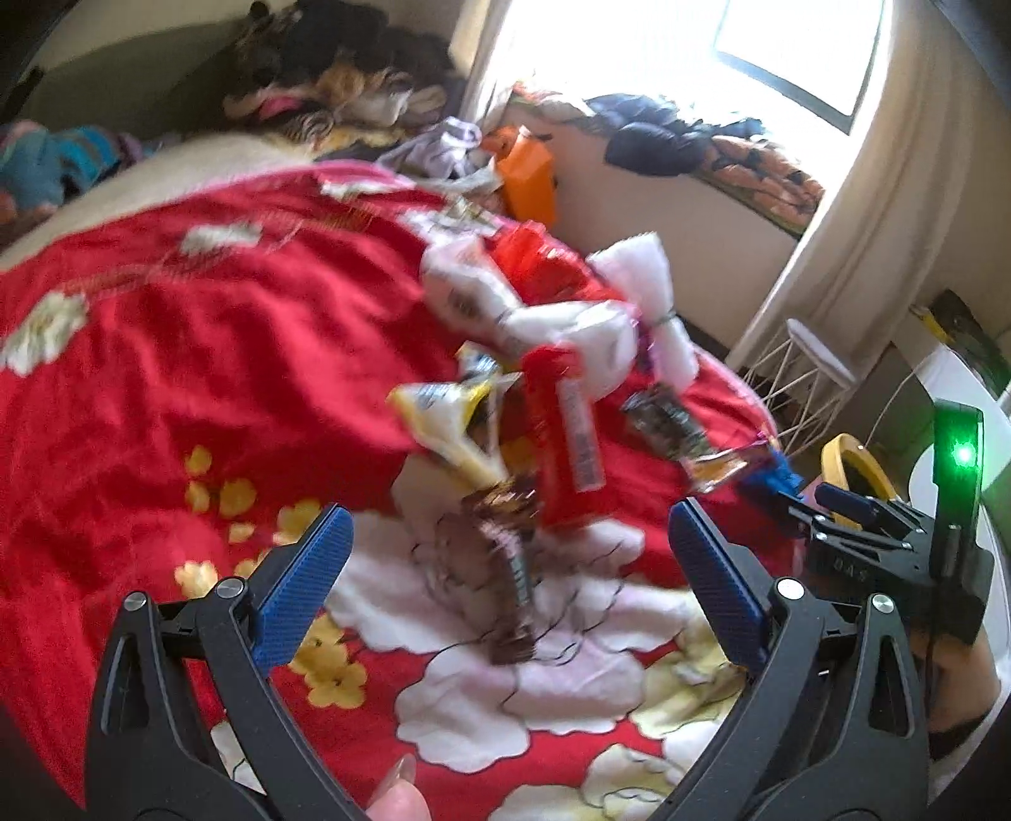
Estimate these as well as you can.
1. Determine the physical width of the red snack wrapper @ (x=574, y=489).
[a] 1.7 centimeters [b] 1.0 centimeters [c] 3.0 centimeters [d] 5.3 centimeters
c
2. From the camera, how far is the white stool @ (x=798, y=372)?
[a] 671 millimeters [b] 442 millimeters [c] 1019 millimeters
c
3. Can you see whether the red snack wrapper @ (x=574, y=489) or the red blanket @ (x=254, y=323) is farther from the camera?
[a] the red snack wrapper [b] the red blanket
b
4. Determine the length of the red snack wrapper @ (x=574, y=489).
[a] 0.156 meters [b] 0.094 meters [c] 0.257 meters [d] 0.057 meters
b
